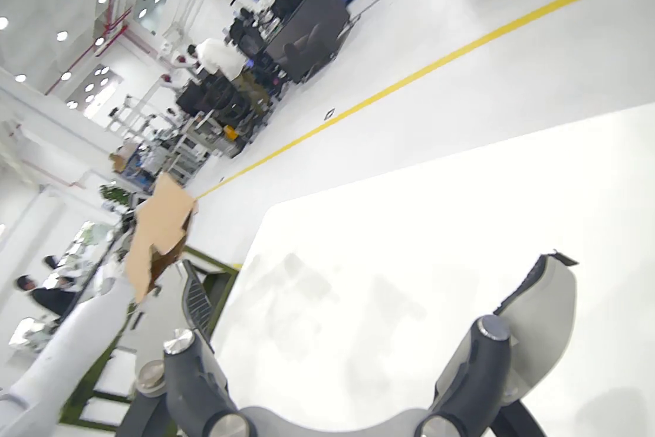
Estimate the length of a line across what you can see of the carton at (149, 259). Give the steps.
True span ~ 19.0 cm
Endpoints: (136, 302), (175, 180)
Span in pixels = sqrt((175 - 136)**2 + (302 - 180)**2) = 128 px
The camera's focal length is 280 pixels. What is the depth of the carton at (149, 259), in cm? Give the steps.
Distance = focal length * true span / span in pixels = 280 * 19.0 / 128 = 41.6 cm
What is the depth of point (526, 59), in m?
1.258
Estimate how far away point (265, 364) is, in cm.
51.3
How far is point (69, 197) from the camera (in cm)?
458.7
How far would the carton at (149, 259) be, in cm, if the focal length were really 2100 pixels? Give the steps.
Distance = focal length * true span / span in pixels = 2100 * 19.0 / 128 = 311.7 cm
